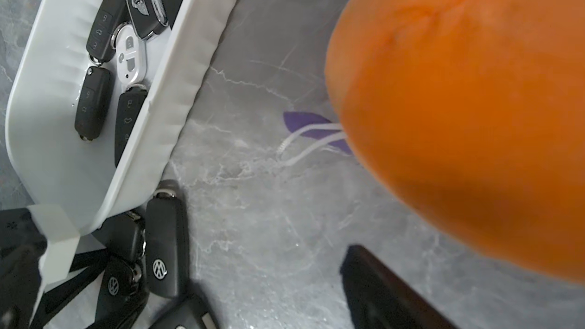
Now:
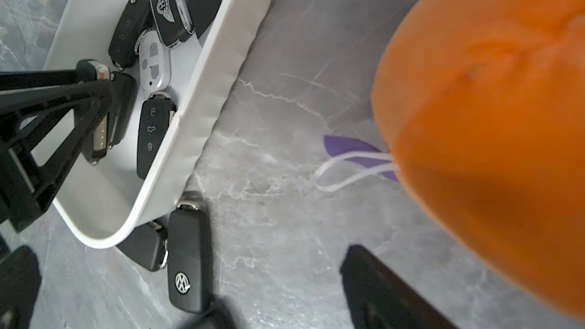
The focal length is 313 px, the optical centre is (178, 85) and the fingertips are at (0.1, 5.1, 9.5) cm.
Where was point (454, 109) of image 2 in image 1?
[384, 71]
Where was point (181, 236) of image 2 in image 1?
[157, 223]
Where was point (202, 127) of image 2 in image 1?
[175, 115]
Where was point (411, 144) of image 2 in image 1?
[353, 109]
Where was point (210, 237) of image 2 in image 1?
[186, 224]
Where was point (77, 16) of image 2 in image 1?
[52, 13]
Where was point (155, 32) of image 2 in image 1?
[130, 26]
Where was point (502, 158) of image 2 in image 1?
[423, 112]
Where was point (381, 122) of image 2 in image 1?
[331, 94]
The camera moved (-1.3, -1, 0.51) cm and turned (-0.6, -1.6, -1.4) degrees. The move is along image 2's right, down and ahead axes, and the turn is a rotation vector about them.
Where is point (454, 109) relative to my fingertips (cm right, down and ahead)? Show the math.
Same point in image 1: (384, 71)
Lens distortion: small
With the camera's turn undone = (384, 71) rotated by (0.6, 1.6, 1.4) degrees = (397, 73)
Disparity in x = 397 - 454 = -57 px
Pixels from centre = 397 - 178 = 219 px
Depth = (focal length * move right - pixels from centre * move ahead) / disparity = (313 * (-1.3) - 219 * 0.51) / (-57) = (-406.9 - 111.69) / (-57) = -518.59 / (-57) = 9.1 cm
Right of the camera = (x - centre x) * depth / focal length = (454 - 178) * 9.1 / 313 = 8.0 cm
Down from the camera = (y - centre y) * depth / focal length = (109 - 85) * 9.1 / 313 = 0.7 cm
From the fingertips = (right, down, depth) - fingertips = (8.0, 0.7, 9.1) - (0.1, 5.1, 9.5) = (7.9, -4.4, -0.4) cm
Between the fingers? no
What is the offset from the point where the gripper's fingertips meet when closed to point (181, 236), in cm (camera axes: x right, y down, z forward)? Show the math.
Same point in image 1: (157, 223)
Lens distortion: small
With the camera's turn undone = (157, 223) rotated by (0.6, 1.6, 1.4) degrees = (163, 218)
Disparity in x = 163 - 181 = -18 px
Pixels from centre = 163 - 178 = -15 px
Depth = (focal length * move right - pixels from centre * move ahead) / disparity = (313 * (-1.3) - (-15) * 0.51) / (-18) = (-406.9 - (-7.65)) / (-18) = -399.25 / (-18) = 22.2 cm
Right of the camera ≈ 0.2 cm
Down from the camera ≈ 10.0 cm
From the fingertips = (right, down, depth) - fingertips = (0.2, 10.0, 22.2) - (0.1, 5.1, 9.5) = (0.1, 4.9, 12.7) cm
Between the fingers? no
